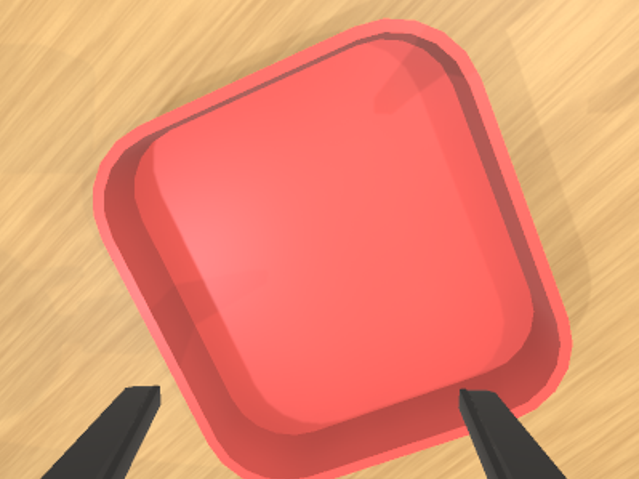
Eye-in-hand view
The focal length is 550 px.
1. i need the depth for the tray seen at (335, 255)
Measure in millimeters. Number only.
220
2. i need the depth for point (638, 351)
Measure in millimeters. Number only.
228
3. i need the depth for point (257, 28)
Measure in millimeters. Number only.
201
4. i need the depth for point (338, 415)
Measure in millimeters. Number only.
239
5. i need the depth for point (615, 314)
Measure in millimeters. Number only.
224
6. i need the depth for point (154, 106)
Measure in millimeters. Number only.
211
